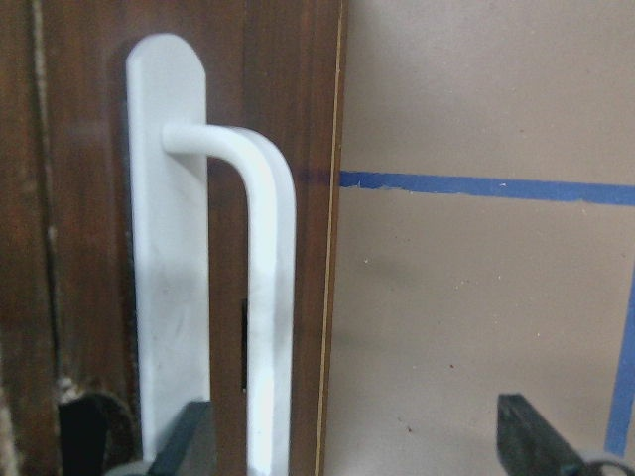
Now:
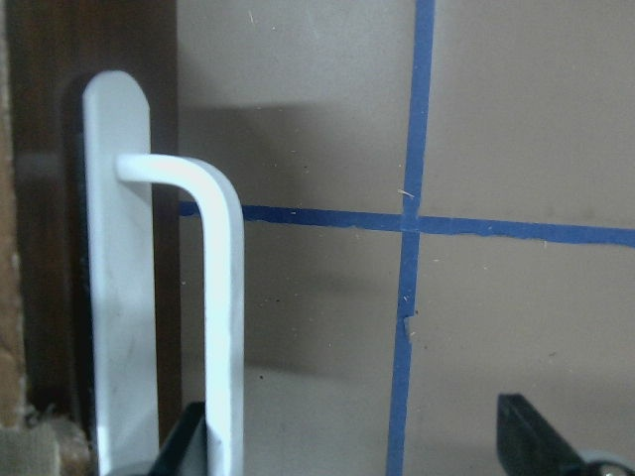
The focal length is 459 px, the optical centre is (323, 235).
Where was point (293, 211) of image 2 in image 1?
[502, 183]
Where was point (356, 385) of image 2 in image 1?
[570, 382]
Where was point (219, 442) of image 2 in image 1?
moved
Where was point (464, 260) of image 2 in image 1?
out of view
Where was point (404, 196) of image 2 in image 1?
out of view
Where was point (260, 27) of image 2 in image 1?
out of view
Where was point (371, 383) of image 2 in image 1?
[589, 380]
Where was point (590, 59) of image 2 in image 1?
out of view
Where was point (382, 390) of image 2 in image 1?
[603, 389]
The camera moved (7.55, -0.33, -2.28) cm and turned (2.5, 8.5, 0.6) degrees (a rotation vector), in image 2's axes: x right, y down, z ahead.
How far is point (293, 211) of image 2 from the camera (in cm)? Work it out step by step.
In image 1: (502, 183)
Lens distortion: small
Without the rotation = (502, 183) rotated by (-2.5, -8.5, -0.6) degrees = (426, 204)
Shift in x = 426 - 293 = 133 px
Pixels from centre = 426 - 323 = 103 px
Depth = (focal length · move right - pixels from centre · move ahead) / shift = (459 · 7.55 - 103 · (-2.28)) / 133 = (3465.45 - (-234.84)) / 133 = 3700.29 / 133 = 27.8 cm
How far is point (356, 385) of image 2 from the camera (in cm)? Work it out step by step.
In image 1: (570, 382)
Lens distortion: small
Without the rotation = (570, 382) rotated by (-2.5, -8.5, -0.6) degrees = (492, 392)
Shift in x = 492 - 356 = 136 px
Pixels from centre = 492 - 323 = 169 px
Depth = (focal length · move right - pixels from centre · move ahead) / shift = (459 · 7.55 - 169 · (-2.28)) / 136 = (3465.45 - (-385.32)) / 136 = 3850.77 / 136 = 28.3 cm
